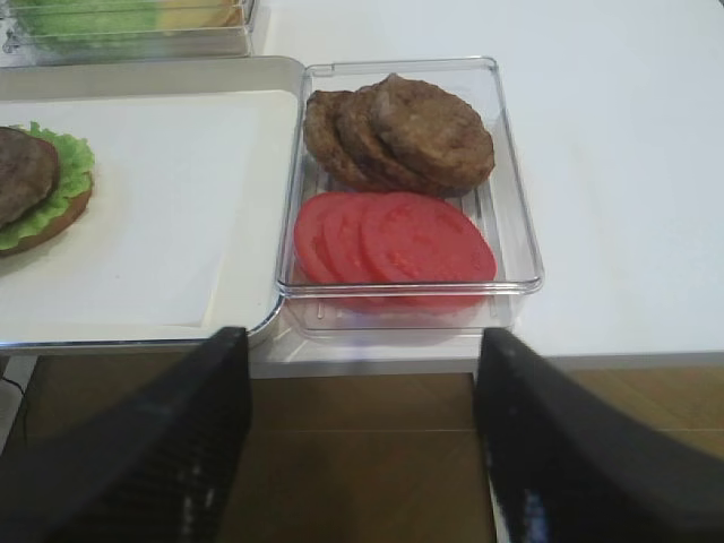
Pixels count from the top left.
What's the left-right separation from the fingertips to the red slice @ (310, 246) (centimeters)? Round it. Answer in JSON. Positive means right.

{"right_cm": -3}

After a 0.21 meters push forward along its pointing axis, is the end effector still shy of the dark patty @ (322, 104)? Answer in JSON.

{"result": true}

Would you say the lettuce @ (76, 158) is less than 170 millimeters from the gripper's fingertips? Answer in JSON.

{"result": false}

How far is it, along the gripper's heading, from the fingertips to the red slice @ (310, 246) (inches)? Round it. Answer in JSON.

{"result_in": 7}

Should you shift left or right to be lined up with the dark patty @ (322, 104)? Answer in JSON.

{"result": "left"}

